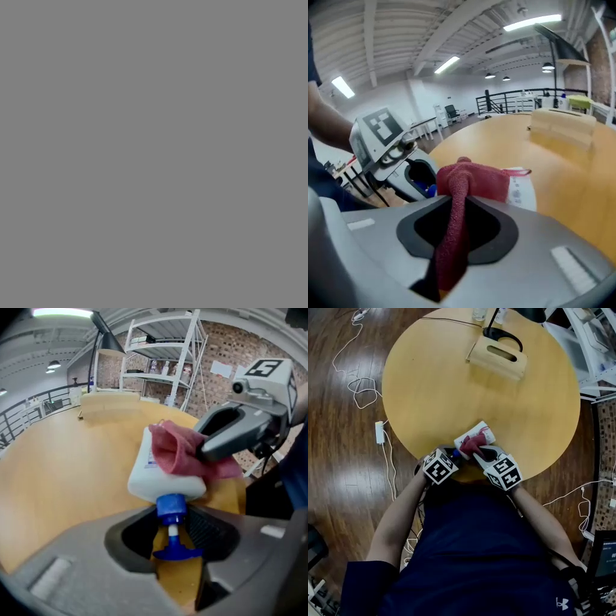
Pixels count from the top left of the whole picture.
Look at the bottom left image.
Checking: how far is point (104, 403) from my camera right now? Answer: About 28.5 cm
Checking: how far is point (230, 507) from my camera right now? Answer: About 11.2 cm
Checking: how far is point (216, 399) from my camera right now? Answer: About 99.8 cm
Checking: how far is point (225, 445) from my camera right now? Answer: About 7.3 cm
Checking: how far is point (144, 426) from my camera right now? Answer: About 28.0 cm
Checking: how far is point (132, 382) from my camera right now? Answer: About 160.8 cm
